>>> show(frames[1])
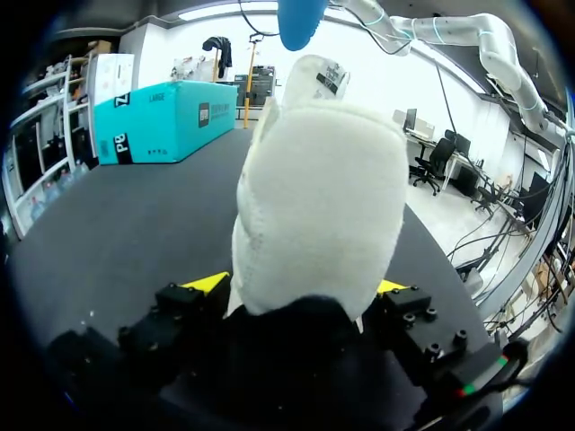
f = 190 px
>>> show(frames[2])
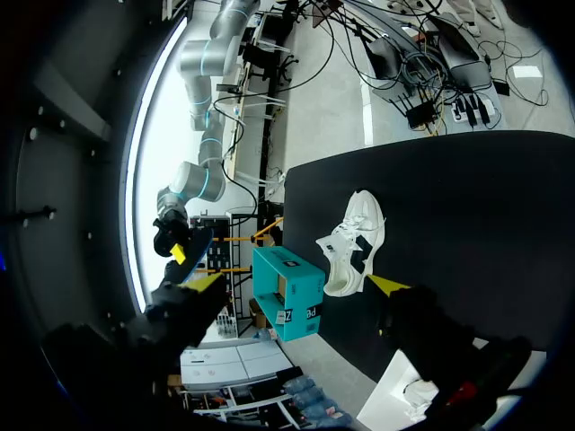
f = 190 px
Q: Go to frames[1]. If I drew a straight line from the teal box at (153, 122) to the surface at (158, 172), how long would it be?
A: 4.0 inches.
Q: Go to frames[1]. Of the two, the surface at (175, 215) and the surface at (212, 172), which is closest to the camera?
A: The surface at (175, 215).
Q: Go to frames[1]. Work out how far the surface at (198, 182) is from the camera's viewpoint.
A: 9.8 inches.
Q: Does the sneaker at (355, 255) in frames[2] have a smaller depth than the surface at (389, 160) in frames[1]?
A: No.
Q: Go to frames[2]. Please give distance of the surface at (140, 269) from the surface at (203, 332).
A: 145.7 inches.
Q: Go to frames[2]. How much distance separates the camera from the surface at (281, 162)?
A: 114.5 inches.
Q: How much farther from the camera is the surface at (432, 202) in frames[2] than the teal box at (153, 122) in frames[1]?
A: 2.7 inches.
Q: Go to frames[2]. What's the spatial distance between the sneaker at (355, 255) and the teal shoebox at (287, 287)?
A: 10.3 inches.
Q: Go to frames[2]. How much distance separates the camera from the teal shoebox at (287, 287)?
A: 22.7 inches.
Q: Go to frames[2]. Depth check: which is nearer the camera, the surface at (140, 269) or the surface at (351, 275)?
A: The surface at (351, 275).
